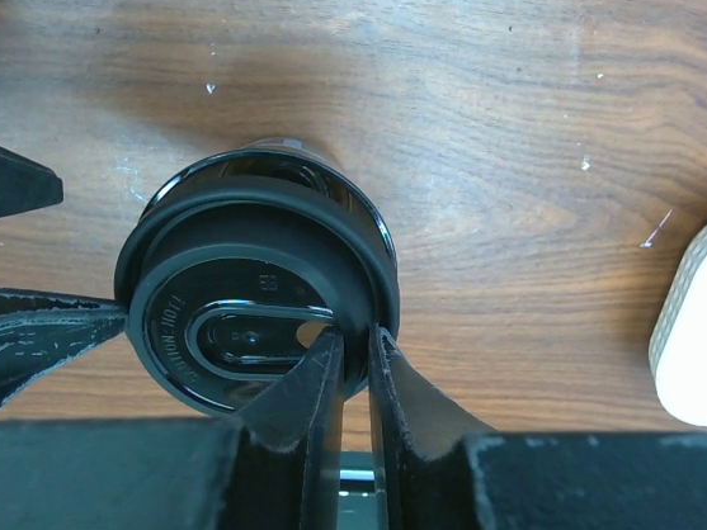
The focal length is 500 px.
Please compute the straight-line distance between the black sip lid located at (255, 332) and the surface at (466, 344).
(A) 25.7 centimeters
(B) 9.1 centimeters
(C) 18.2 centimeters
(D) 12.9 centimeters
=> (C)
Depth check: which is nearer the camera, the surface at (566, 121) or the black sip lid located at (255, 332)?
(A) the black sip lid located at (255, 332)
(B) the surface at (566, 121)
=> (A)
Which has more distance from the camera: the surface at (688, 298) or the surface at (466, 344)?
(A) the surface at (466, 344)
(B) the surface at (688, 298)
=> (A)
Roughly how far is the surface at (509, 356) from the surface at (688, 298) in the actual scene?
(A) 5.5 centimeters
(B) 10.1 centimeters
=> (B)
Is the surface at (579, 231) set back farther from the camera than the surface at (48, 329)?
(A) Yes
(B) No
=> (A)
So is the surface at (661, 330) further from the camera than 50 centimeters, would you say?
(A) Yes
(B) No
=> (B)
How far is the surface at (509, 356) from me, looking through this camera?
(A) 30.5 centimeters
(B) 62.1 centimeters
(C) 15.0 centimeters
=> (A)
